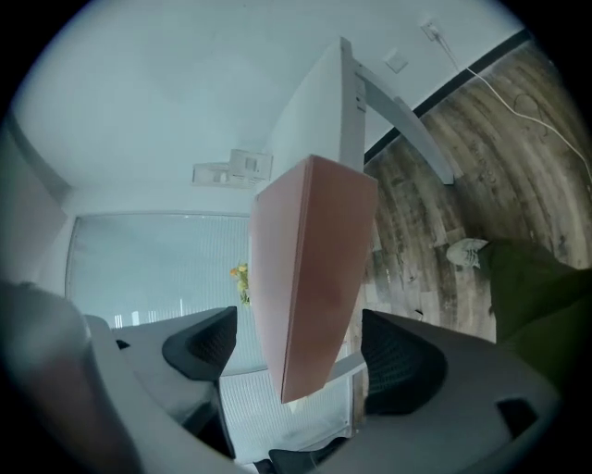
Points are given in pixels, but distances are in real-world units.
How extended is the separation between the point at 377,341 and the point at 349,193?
3.24 inches

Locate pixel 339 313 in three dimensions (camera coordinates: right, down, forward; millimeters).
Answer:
(30, 53, 89)

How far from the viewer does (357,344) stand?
2.990 feet

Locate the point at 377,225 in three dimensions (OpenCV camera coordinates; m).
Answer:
(0.530, -0.084, 0.822)

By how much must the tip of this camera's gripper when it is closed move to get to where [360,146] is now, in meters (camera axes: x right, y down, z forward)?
(0.085, -0.164, 0.035)

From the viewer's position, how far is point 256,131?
0.598 metres

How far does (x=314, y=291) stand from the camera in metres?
0.080

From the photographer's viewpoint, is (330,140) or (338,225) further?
(330,140)

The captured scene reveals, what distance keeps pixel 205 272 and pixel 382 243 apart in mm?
1136

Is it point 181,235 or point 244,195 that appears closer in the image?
point 181,235

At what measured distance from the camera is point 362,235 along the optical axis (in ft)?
0.266

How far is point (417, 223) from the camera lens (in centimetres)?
59.8

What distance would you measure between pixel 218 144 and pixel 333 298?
36.17 inches

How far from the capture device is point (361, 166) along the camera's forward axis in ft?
0.475

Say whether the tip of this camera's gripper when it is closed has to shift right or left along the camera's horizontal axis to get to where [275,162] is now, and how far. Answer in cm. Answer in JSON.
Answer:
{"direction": "left", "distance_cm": 5.2}

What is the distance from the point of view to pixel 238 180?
503mm

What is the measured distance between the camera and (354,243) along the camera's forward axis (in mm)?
81

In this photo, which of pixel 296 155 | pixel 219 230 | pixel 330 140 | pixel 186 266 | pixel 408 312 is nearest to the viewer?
pixel 330 140

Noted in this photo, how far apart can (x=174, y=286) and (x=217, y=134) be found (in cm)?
92.5

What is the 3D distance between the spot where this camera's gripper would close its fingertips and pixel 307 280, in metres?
0.043

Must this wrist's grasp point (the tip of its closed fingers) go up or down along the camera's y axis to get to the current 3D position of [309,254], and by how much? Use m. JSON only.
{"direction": "up", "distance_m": 0.045}

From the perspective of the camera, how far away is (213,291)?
77.2cm

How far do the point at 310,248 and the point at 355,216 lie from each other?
33mm

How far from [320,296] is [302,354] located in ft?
0.182

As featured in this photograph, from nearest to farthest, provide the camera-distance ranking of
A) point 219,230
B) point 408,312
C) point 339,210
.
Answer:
point 339,210, point 408,312, point 219,230

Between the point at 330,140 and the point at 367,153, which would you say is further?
the point at 367,153

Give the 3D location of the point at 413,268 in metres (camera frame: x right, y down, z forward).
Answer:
(0.638, 0.160, 0.611)
